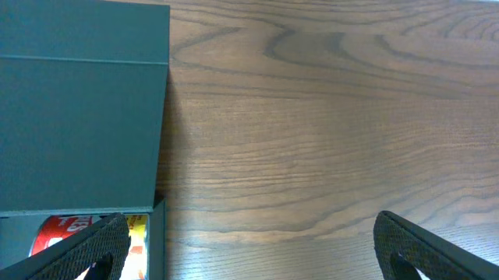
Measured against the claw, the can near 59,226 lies left.
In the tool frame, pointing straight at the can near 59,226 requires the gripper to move down.
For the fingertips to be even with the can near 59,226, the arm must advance 0.110 metres.
